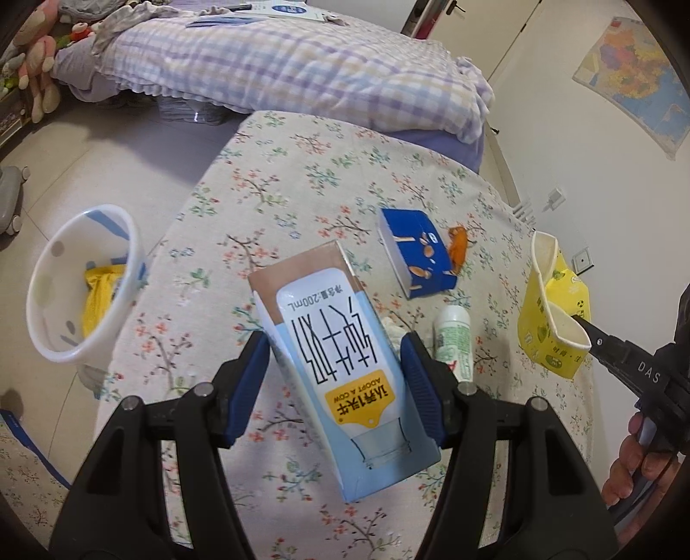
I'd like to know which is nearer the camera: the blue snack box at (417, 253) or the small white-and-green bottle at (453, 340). The small white-and-green bottle
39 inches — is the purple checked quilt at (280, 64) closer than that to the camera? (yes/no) Yes
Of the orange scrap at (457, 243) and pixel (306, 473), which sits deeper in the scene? The orange scrap at (457, 243)
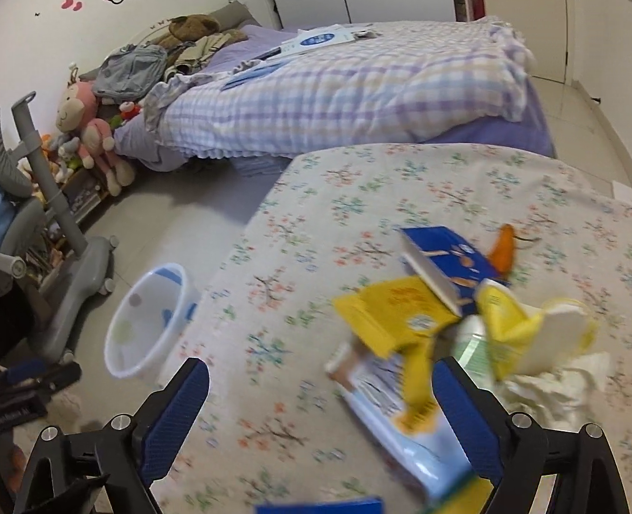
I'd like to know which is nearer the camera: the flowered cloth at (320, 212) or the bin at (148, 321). The flowered cloth
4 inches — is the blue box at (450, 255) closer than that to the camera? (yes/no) No
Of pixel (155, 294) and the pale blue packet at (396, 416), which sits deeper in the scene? Pixel (155, 294)
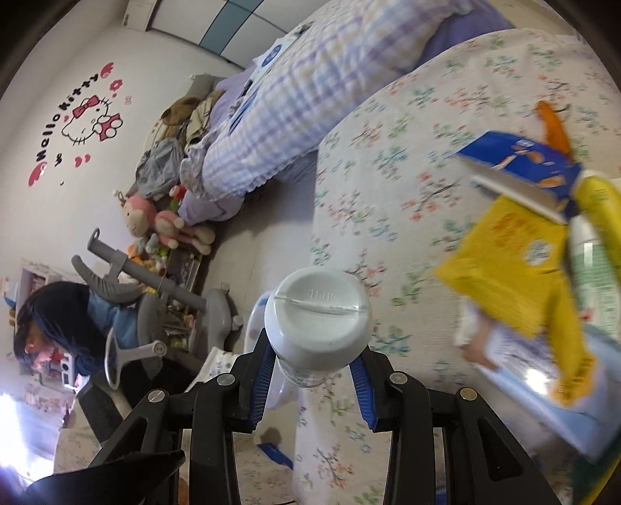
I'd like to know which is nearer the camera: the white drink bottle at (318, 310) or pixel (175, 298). The white drink bottle at (318, 310)
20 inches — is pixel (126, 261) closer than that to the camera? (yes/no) No
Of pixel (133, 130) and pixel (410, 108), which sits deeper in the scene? Pixel (133, 130)
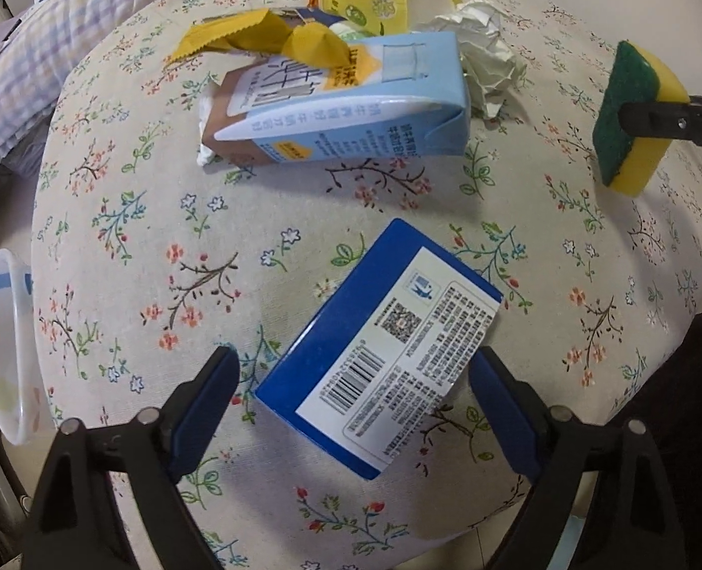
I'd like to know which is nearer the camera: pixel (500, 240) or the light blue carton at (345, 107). The light blue carton at (345, 107)
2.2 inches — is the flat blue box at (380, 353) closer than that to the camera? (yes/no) No
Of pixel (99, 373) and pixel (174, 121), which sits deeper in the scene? Pixel (174, 121)
